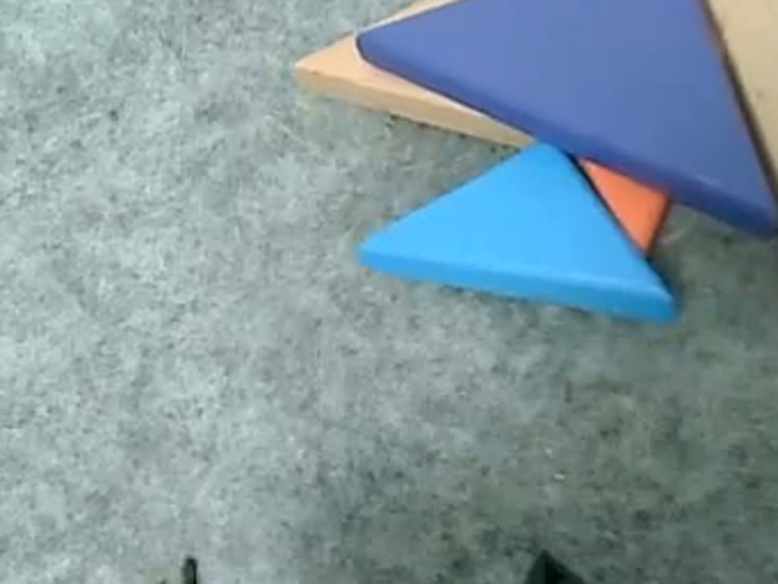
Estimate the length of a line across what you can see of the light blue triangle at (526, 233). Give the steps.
Physical size ~ 2.1 cm
Edges: (516, 295), (543, 144)
Size in pixels = sqrt((543 - 516)**2 + (295 - 144)**2) = 153 px
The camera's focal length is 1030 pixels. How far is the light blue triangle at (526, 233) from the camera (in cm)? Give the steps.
Distance = focal length * physical size / size in pixels = 1030 * 2.1 / 153 = 14.1 cm
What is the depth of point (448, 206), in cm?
14.6
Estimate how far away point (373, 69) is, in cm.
15.7
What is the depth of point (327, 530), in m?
0.148
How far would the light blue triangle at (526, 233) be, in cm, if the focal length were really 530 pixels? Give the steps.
Distance = focal length * physical size / size in pixels = 530 * 2.1 / 153 = 7.3 cm
